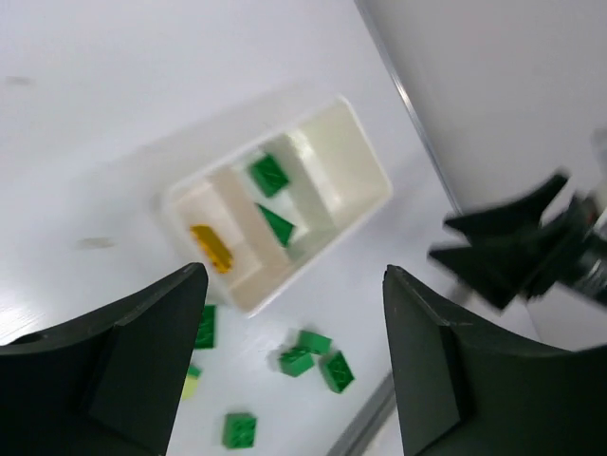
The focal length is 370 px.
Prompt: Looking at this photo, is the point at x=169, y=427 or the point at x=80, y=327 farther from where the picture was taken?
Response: The point at x=169, y=427.

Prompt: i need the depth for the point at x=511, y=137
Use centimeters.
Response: 64.7 cm.

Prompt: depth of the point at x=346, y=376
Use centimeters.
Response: 50.0 cm.

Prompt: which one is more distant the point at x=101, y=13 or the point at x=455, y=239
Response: The point at x=455, y=239.

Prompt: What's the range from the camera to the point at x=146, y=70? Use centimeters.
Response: 41.8 cm.

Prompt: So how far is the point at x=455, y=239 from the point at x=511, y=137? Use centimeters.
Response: 20.7 cm.

